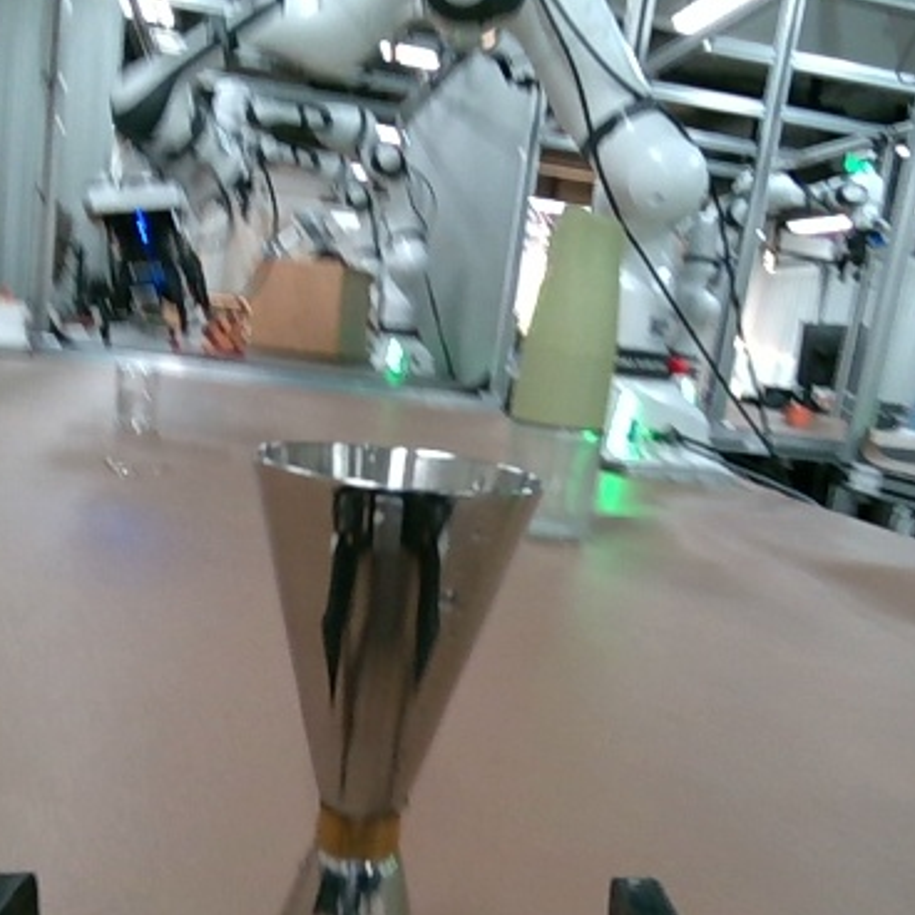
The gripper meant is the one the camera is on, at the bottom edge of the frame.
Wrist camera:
To line the gripper up with the jigger, it needs to move 1.1 cm to the right.
The gripper's vertical error to the jigger, expressed in its own frame, is 6.2 cm up.
